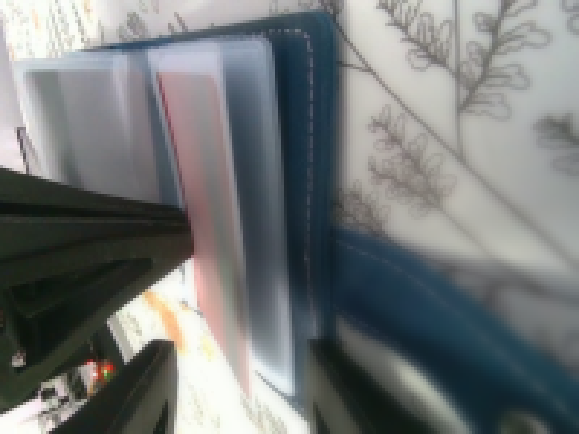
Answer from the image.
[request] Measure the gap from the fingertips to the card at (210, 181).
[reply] About 46 mm from the card at (210, 181).
